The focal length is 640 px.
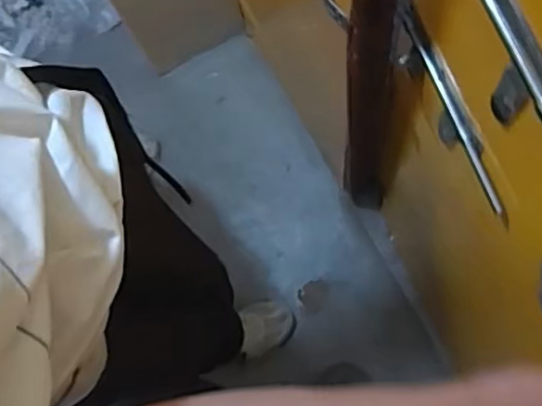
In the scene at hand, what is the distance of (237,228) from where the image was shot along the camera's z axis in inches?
58.94

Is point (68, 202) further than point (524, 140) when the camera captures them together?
No

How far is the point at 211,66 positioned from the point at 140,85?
0.592ft

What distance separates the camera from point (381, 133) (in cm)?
127.8

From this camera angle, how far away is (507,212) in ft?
1.936

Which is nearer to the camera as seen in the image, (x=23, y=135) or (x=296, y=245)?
(x=23, y=135)

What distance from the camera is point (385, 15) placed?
733mm

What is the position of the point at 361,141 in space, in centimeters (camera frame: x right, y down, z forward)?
(19.6, -13.4, 135.4)

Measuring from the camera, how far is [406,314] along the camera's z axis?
134.4 centimetres

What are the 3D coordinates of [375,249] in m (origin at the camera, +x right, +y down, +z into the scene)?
(0.240, 0.106, 1.440)

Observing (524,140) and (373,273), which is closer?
(524,140)

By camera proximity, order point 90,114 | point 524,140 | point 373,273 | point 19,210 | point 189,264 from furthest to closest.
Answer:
1. point 373,273
2. point 189,264
3. point 524,140
4. point 90,114
5. point 19,210

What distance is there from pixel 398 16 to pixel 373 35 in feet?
0.398

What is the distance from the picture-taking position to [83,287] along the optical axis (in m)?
0.427

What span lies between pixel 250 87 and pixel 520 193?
3.264 feet

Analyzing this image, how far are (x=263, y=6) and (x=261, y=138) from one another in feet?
0.992

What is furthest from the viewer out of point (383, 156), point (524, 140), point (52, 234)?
point (383, 156)

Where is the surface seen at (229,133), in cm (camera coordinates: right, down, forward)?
(-9.4, -16.6, 152.6)

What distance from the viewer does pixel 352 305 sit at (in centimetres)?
138.4

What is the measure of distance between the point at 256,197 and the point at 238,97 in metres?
0.240

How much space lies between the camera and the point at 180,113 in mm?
1550

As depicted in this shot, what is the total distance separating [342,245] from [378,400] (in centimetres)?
102.4

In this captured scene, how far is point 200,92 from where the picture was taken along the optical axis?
5.038ft
